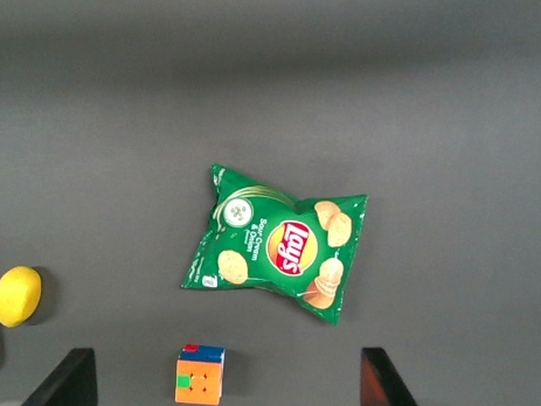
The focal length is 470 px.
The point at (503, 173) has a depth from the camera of 58.8cm.
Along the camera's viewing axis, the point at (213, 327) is 60.9cm out.
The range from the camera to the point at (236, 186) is 56.5cm.
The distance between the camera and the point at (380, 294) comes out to 60.0cm.
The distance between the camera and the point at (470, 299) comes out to 59.9cm.
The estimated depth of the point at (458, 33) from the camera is 57.9cm.
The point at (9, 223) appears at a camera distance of 61.3cm.
